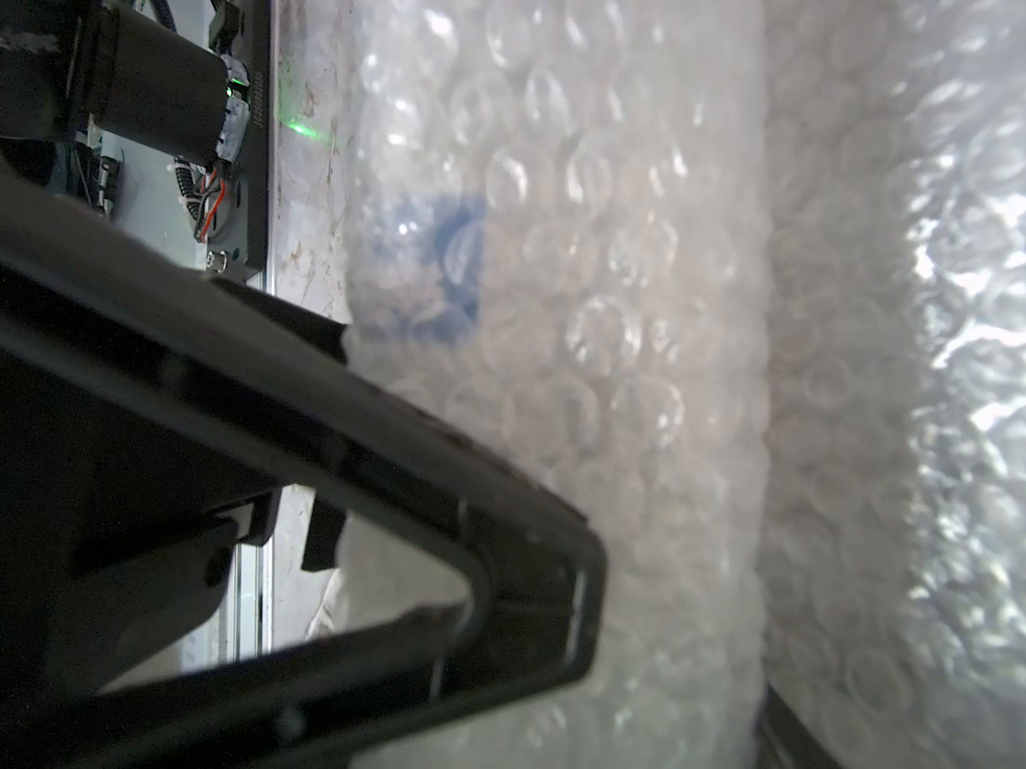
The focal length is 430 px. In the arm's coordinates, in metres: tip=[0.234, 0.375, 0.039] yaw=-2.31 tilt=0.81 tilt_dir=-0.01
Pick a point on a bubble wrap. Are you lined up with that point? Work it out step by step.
Bubble wrap: at (969, 537)
Going straight down, the gripper lands at: (605, 592)
Error right in the picture: about 0.073 m
Error up in the picture: about 0.024 m
Picture right, in the arm's axes = (cos(yaw), sin(yaw)) = (cos(-2.31), sin(-2.31)) = (-0.674, -0.739)
Picture up, in the arm's axes = (-sin(yaw), cos(yaw)) = (0.739, -0.674)
Move = error right * picture right + error up * picture up = 0.073 * (-0.674, -0.739) + 0.024 * (0.739, -0.674) = (-0.031, -0.070) m
New position = tip + move = (0.234, 0.375) + (-0.031, -0.070) = (0.203, 0.305) m
Distance to move = sqrt((-0.031)^2 + (-0.070)^2) = 0.077 m
Lined up (within 0.02 m)? 0.077 >= 0.02, so no
